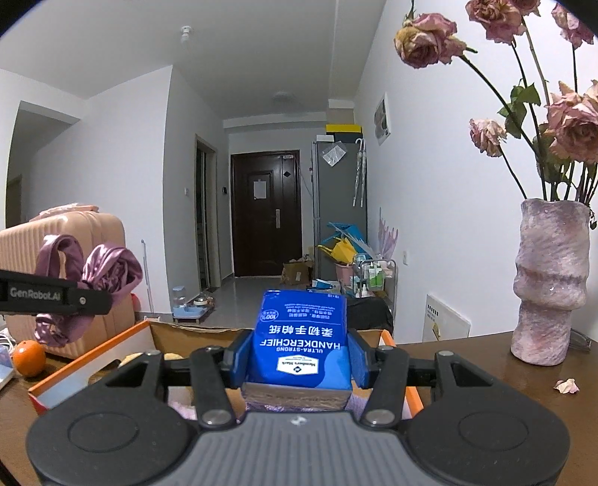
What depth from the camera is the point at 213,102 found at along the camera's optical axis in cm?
333.8

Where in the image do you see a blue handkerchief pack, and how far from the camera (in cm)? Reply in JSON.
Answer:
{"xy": [302, 343], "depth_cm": 13.0}

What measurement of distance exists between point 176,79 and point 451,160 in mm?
2877

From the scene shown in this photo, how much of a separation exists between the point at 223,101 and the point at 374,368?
4214 millimetres

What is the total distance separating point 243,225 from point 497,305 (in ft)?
14.20

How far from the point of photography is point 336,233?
2.72 metres

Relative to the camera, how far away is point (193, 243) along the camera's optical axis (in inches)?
125.91

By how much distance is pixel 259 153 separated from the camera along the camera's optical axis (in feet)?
14.49

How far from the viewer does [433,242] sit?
1.22m

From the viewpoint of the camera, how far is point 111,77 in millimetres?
1977

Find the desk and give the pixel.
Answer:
[468,354]

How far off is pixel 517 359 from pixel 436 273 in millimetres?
938

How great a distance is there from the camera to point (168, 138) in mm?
2375

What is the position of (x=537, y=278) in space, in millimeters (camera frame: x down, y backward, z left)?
(12, -281, -330)

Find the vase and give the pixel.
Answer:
[549,283]

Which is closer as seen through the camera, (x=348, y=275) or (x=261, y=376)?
(x=261, y=376)

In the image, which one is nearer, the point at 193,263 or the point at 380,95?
the point at 380,95

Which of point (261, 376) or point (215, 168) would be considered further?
point (215, 168)

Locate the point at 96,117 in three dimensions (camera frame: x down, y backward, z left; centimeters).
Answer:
(-177.1, -222.6, 236.2)

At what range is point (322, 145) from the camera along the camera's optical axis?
2.70 meters
